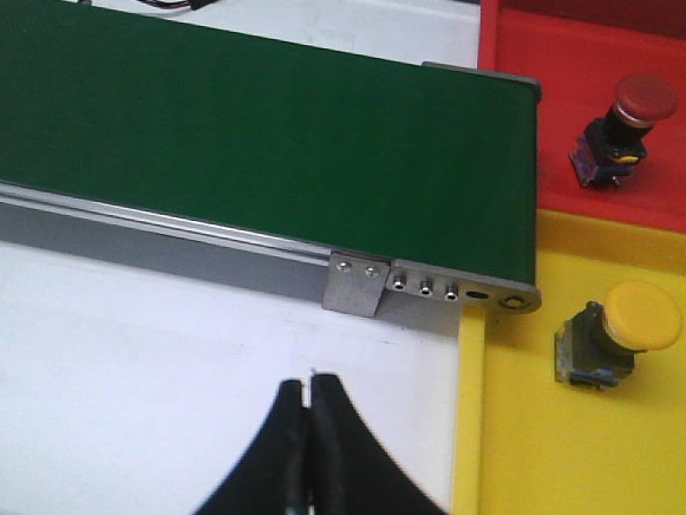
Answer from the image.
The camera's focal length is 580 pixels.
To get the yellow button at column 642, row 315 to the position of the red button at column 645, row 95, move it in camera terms 4.5 centimetres right, 13.2 centimetres up and 7.5 centimetres forward.
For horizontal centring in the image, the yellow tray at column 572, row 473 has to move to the left.
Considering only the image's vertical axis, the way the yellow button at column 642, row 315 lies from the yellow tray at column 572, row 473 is up.
